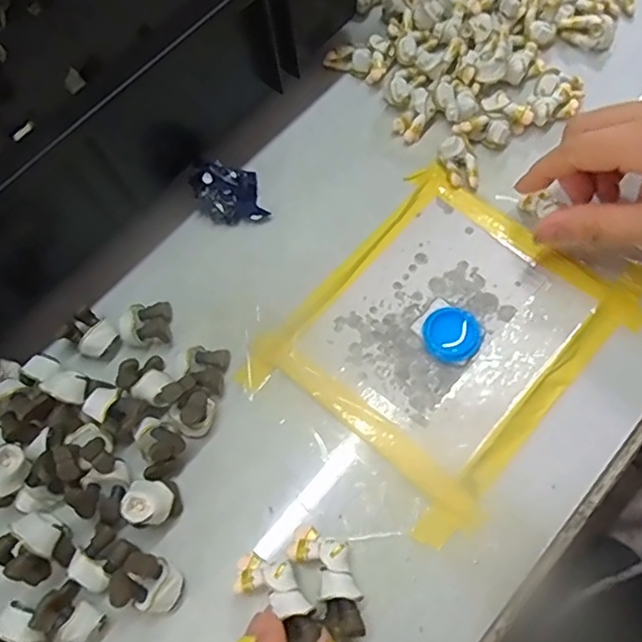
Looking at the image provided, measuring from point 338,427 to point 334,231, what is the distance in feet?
0.383

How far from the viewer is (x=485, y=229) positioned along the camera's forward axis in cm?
33.4

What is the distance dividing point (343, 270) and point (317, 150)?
0.295 feet

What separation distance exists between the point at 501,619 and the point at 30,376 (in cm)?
26.1

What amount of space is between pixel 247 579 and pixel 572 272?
227mm

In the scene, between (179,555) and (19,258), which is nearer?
(179,555)

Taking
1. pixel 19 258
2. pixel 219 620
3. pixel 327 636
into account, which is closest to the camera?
pixel 327 636

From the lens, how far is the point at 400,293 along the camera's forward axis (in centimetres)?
32.3

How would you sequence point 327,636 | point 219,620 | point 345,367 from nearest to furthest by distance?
point 327,636, point 219,620, point 345,367

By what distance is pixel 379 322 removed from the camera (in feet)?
1.042

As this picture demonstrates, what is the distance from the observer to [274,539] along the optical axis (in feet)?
0.924

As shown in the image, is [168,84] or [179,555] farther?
[168,84]

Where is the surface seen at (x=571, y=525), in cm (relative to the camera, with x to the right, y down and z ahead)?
(11.9, 9.7, 28.1)

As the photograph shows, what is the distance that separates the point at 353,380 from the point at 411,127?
0.163 meters

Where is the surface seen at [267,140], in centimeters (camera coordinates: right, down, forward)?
(-3.5, -11.7, 38.4)

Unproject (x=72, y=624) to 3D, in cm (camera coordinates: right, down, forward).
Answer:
(-10.9, 13.3, 26.0)

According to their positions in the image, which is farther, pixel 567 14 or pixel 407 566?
pixel 567 14

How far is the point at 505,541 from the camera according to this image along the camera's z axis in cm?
27.3

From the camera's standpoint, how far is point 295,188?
0.364 meters

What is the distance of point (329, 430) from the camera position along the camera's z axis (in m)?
0.301

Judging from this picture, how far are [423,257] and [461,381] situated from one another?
0.244ft

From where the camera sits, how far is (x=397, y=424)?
29.6 cm

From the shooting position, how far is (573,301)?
31.1 centimetres
